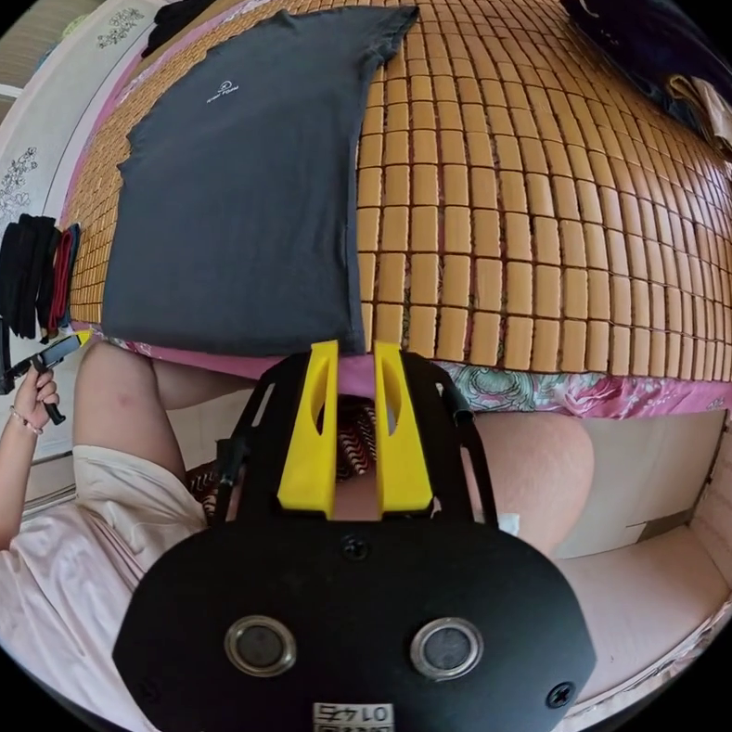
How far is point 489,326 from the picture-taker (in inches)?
6.86

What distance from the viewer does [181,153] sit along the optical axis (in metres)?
0.237

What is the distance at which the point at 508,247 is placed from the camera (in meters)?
0.162

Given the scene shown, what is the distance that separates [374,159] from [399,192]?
43 mm

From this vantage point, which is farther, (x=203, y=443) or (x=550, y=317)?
(x=203, y=443)

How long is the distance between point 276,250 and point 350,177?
9.1 centimetres

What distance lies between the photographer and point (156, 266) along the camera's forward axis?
252 mm

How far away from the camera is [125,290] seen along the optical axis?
10.94 inches

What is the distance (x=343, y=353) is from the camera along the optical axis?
0.206m

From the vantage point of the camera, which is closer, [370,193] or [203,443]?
[370,193]

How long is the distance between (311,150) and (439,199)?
13.5 cm

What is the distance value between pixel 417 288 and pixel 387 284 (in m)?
0.023

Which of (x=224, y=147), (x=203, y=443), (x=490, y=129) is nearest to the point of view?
(x=490, y=129)

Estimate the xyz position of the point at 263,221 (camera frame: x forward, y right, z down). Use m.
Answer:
(0.208, -0.097, -0.135)

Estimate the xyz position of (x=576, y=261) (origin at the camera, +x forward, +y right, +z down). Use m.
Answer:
(0.149, 0.162, -0.075)

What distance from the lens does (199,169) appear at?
227 mm

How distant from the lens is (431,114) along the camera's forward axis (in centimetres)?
15.7

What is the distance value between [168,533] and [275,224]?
36.2 cm

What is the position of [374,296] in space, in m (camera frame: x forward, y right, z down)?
(0.194, 0.007, -0.053)

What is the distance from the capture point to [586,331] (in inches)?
6.13

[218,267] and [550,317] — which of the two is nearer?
[550,317]

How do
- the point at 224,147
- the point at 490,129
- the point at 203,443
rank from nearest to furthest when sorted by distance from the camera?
1. the point at 490,129
2. the point at 224,147
3. the point at 203,443

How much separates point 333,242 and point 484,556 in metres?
0.210
